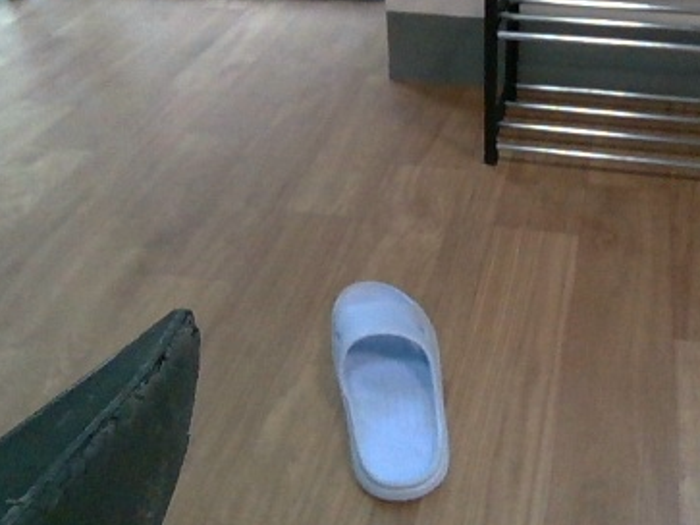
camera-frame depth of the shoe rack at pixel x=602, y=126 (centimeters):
118
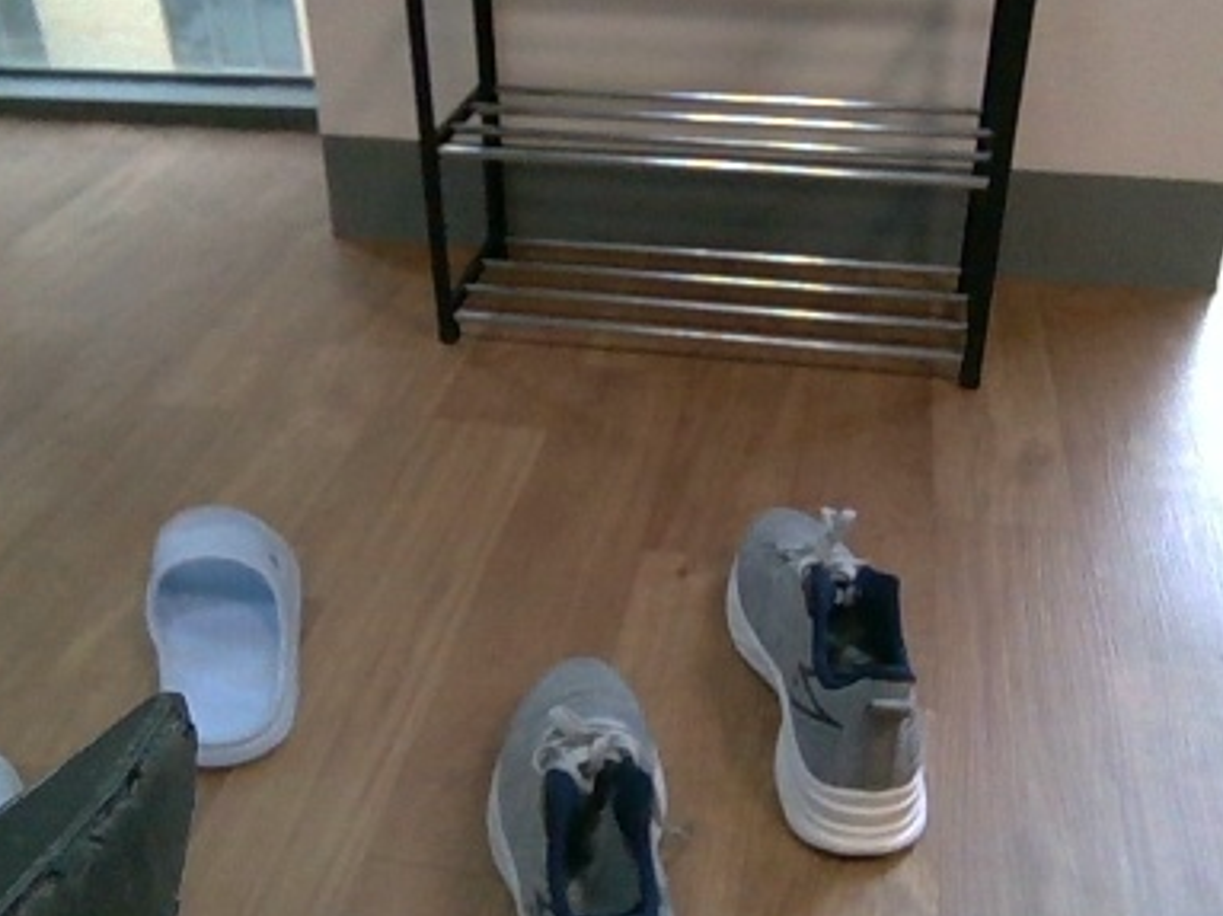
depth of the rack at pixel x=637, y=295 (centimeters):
132
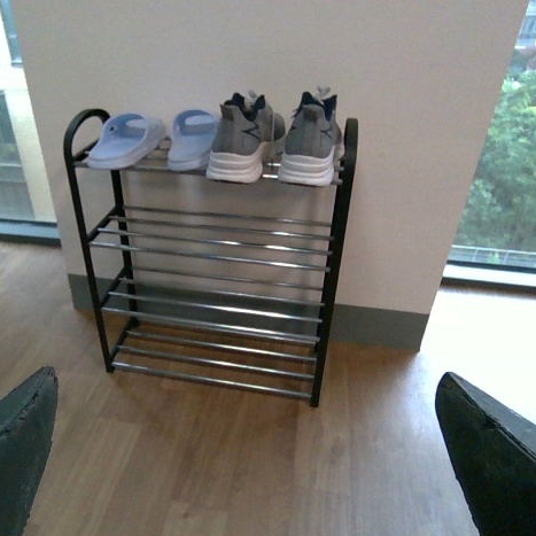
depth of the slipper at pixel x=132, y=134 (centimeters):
91
